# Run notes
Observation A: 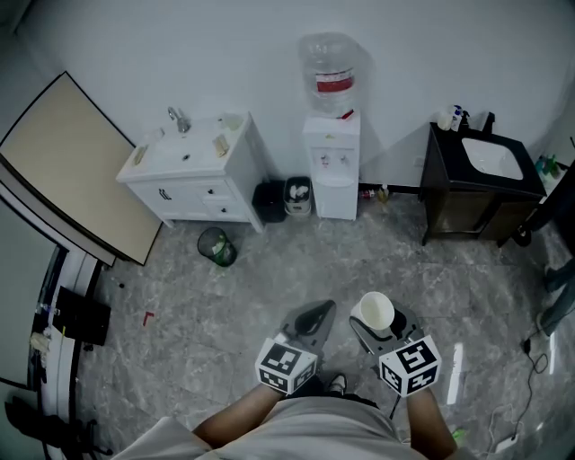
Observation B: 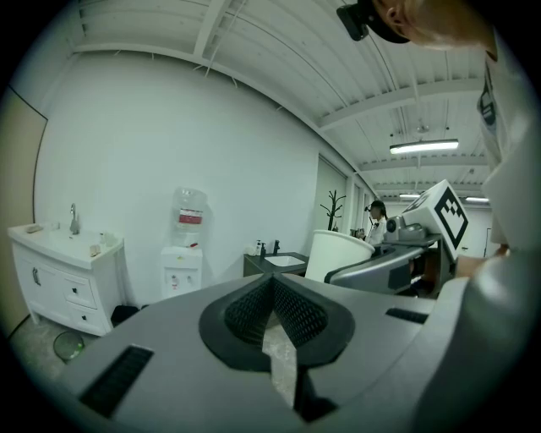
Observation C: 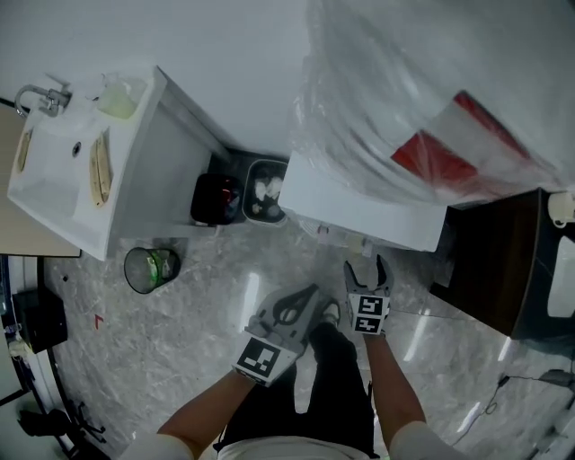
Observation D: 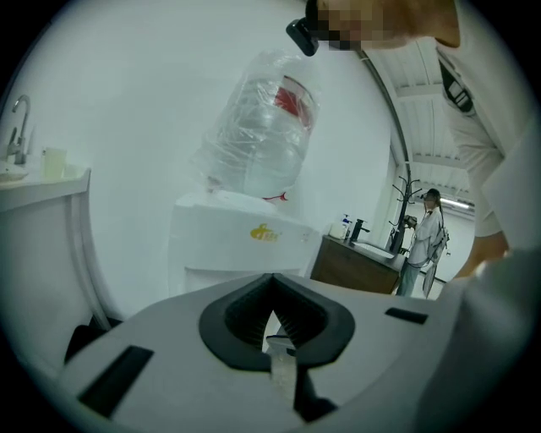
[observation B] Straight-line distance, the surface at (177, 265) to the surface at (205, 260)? 38 centimetres
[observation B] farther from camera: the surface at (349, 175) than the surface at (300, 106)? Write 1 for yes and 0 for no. 1
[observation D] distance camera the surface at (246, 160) 23 centimetres
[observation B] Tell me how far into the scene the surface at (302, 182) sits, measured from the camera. 184 centimetres
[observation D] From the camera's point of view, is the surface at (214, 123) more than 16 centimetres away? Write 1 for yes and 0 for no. 1
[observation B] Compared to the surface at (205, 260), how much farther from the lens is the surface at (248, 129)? 19 centimetres
